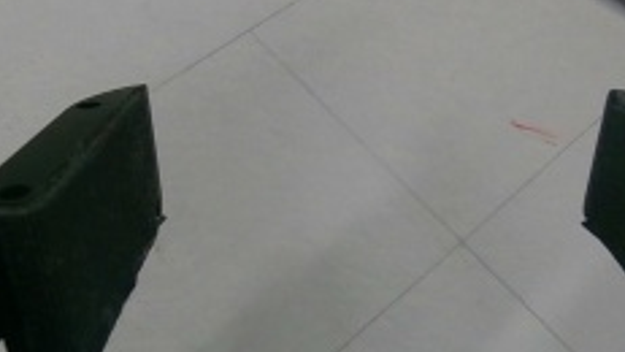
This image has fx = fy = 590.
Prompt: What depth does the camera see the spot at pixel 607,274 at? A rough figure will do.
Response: 0.15 metres

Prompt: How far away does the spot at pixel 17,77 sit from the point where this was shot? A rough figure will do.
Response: 0.18 metres

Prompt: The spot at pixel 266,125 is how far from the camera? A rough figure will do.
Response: 0.17 metres

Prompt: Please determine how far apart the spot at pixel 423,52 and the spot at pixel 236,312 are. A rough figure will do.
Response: 0.10 metres

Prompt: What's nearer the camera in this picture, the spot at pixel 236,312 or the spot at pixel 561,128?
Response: the spot at pixel 236,312

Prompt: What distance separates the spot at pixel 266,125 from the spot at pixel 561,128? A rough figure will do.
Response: 0.09 metres

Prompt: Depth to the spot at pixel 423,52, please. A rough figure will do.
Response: 0.18 metres

